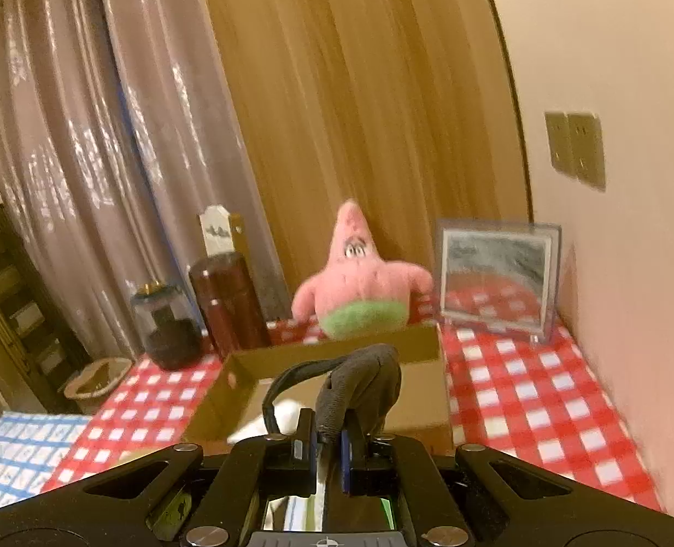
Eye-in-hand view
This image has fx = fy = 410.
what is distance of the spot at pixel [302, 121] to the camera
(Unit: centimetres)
70.6 centimetres

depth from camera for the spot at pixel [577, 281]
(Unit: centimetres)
53.4 centimetres

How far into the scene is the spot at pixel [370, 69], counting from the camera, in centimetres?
65.6 centimetres

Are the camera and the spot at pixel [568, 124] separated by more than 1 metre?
no

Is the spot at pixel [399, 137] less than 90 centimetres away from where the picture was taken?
yes

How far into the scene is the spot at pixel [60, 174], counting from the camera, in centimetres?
166.1 centimetres

